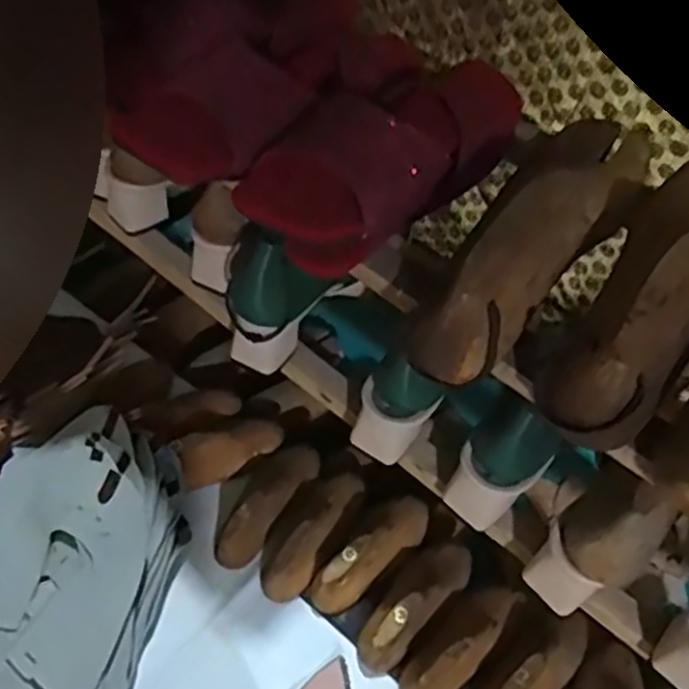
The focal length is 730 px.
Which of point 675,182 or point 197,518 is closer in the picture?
point 675,182

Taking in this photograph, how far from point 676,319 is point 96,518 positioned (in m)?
0.440

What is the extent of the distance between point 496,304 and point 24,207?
60.7 centimetres

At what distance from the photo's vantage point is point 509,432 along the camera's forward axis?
0.516 m

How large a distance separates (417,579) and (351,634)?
75mm

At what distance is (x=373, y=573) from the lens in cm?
64.0

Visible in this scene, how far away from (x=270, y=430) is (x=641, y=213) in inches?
15.70

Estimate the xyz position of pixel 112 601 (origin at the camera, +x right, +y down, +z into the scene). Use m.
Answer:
(-0.180, 0.199, 0.563)

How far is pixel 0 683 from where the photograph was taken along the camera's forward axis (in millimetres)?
577

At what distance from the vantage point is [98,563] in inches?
22.32

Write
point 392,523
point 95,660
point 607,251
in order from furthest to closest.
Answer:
point 392,523, point 95,660, point 607,251

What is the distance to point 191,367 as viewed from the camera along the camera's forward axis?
811 mm

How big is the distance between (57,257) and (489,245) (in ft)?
2.147

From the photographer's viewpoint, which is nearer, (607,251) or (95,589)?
(607,251)

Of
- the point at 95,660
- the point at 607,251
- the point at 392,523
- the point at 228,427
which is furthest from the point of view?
the point at 228,427

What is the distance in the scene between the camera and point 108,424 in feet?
2.089

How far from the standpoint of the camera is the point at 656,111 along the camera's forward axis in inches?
25.83

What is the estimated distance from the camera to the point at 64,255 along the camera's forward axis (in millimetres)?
889

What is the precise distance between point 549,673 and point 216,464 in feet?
1.115

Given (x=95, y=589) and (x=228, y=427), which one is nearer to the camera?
(x=95, y=589)

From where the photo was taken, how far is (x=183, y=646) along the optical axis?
0.616m

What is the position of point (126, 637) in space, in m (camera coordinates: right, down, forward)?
(-0.173, 0.232, 0.577)

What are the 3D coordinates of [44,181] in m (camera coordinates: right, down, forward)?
(-0.325, -0.176, 0.789)
